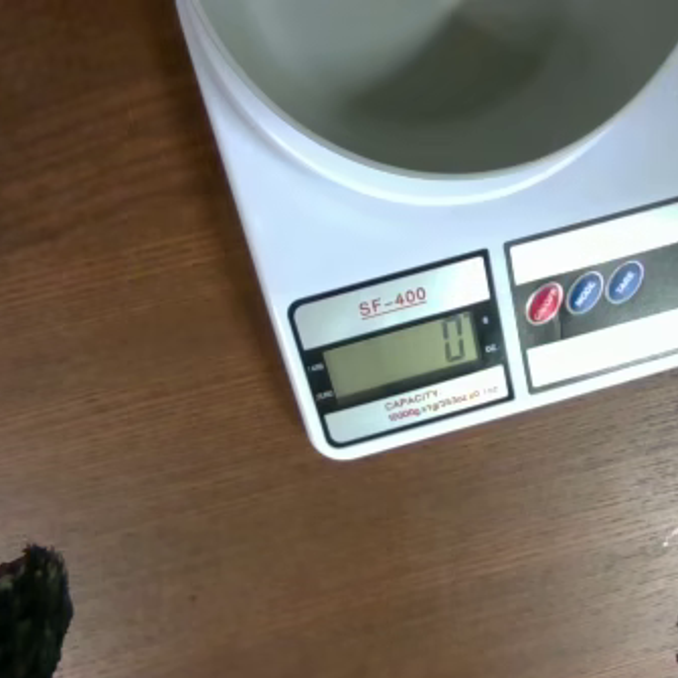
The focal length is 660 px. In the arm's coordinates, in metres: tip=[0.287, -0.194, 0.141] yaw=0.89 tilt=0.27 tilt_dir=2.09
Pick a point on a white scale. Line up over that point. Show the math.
White scale: at (464, 310)
Where the gripper would land: (346, 385)
Offset right in the picture ≈ 0.040 m
Offset up in the picture ≈ 0.026 m
Picture right, in the arm's axes = (cos(yaw), sin(yaw)) = (cos(0.89), sin(0.89)) = (0.629, 0.777)
Picture up, in the arm's axes = (-sin(yaw), cos(yaw)) = (-0.777, 0.629)
Move = offset right * picture right + offset up * picture up = 0.040 * (0.629, 0.777) + 0.026 * (-0.777, 0.629) = (0.005, 0.047) m
New position = tip + move = (0.287, -0.194) + (0.005, 0.047) = (0.292, -0.147) m
Length of the move = sqrt(0.005^2 + 0.047^2) = 0.047 m
Lined up already (within 0.02 m)? 0.047 >= 0.02, so no
